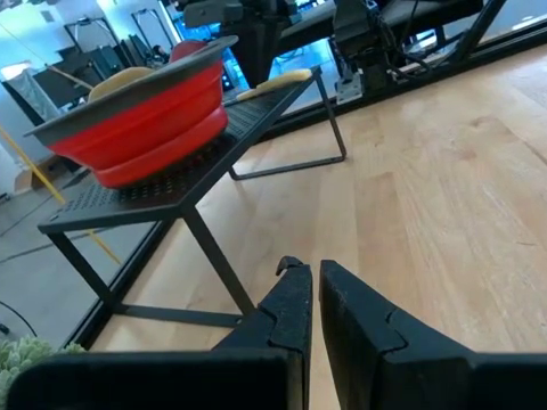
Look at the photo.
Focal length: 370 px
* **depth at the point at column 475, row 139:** 442 mm
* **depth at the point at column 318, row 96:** 839 mm
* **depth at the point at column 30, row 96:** 4952 mm
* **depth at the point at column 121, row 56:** 4871 mm
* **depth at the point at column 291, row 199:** 507 mm
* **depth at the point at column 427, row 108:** 577 mm
